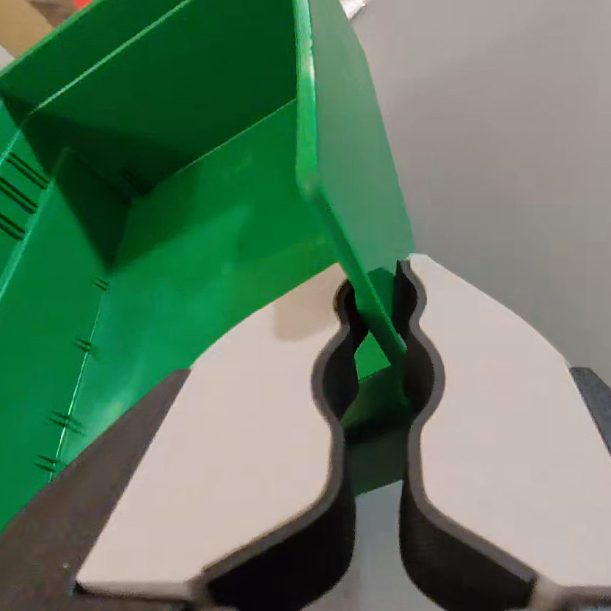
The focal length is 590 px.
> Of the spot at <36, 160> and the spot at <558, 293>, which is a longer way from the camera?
The farther one is the spot at <36, 160>.
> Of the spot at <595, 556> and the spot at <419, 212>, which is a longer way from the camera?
The farther one is the spot at <419, 212>.
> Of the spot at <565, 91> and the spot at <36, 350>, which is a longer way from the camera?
The farther one is the spot at <565, 91>.
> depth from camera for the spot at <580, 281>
Roughly 0.281 m.
